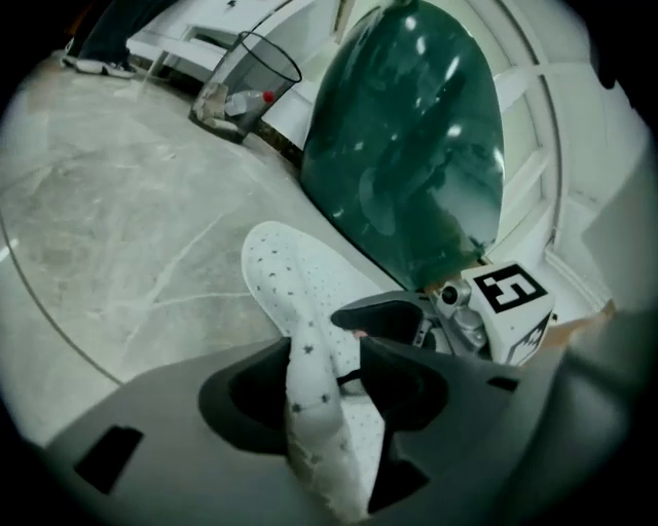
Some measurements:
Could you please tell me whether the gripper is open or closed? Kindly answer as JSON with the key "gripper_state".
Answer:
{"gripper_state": "open"}
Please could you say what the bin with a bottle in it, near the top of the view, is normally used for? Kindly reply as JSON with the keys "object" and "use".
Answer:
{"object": "bin", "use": "holding rubbish"}
Please give distance of the dark green rounded tub located at column 411, row 135 from the spot at pixel column 246, row 298.
Answer:
approx 41.3 centimeters
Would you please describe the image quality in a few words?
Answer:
Slightly soft, with fisheye distortion and dark corners.
